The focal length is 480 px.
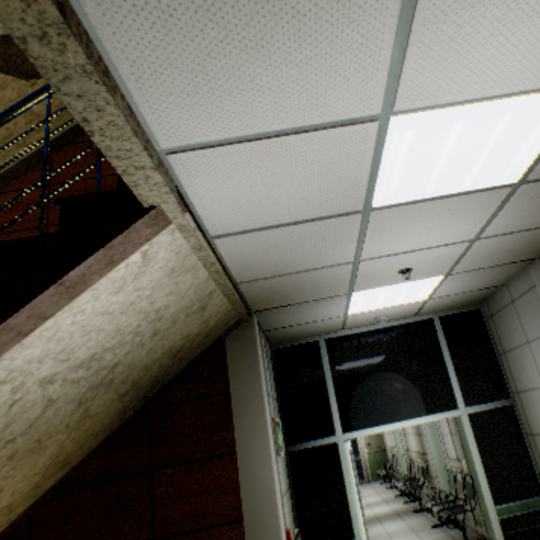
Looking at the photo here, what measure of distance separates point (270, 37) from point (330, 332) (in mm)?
5438

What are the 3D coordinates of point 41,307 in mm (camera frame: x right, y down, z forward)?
(-1002, 144, 2333)

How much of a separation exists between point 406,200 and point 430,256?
136cm

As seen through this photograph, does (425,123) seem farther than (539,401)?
No

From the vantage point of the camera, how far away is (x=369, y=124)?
6.74 ft

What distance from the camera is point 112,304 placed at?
2770mm

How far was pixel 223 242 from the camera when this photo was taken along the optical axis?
3.11 m

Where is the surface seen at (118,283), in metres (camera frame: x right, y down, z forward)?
(-0.76, 0.05, 2.64)

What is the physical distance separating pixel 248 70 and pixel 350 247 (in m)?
2.11

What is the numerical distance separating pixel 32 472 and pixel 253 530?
5.76 feet

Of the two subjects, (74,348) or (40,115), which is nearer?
(74,348)

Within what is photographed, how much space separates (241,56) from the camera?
5.15ft

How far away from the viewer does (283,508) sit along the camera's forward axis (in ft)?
16.0

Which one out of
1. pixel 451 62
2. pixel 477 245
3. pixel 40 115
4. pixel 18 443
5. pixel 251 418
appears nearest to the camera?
pixel 451 62

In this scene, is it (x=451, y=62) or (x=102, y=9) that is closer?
(x=102, y=9)

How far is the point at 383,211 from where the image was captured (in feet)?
9.86

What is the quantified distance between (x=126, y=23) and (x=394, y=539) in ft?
36.3

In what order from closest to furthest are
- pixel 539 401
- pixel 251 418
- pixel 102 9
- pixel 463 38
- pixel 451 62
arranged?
pixel 102 9
pixel 463 38
pixel 451 62
pixel 251 418
pixel 539 401

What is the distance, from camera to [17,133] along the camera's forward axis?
5145 millimetres

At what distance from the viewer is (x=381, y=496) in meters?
16.1

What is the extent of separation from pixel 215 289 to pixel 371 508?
42.3 ft

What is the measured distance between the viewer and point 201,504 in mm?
4478

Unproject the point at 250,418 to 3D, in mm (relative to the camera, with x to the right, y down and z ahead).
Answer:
(-141, 1274, 4603)
